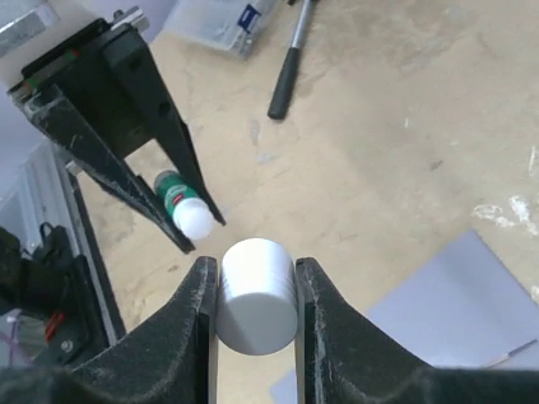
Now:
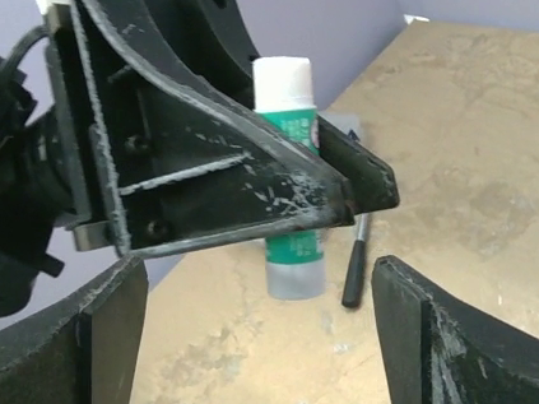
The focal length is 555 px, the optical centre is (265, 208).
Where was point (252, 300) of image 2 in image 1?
[196, 103]
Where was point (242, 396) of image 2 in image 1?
hidden
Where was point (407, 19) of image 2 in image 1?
out of view
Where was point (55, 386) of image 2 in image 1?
on the gripper
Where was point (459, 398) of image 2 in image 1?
on the gripper
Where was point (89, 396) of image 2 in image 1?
on the gripper
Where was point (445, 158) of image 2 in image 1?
out of view
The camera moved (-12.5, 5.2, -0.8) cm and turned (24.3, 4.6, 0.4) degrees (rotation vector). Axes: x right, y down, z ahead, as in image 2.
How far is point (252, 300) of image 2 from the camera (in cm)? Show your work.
In image 1: (196, 103)
Lens distortion: small
With the camera's turn undone = (196, 103) rotated by (-24.3, -4.6, -0.4) degrees = (149, 343)
Disparity in x = 149 - 252 = -103 px
Pixels from centre = 149 - 265 = -116 px
Depth = (focal length * move right - pixels from centre * move ahead) / disparity = (555 * (-12.5) - (-116) * (-0.8)) / (-103) = (-6937.5 - 92.8) / (-103) = -7030.3 / (-103) = 68.3 cm
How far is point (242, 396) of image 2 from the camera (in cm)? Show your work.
In image 1: hidden, so can't triangulate
Depth ~ 59.4 cm
